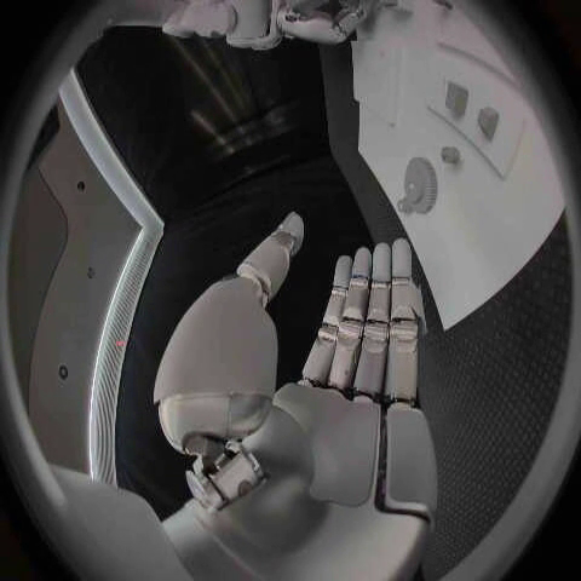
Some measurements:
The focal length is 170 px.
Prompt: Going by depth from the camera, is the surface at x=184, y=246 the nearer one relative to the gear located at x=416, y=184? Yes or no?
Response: no

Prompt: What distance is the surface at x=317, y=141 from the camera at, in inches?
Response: That's 44.3 in.

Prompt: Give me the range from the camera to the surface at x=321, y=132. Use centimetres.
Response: Depth: 105.4 cm.

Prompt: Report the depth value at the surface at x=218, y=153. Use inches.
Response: Estimated at 42.1 in.

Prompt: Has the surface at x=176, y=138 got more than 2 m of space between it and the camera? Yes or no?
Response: no

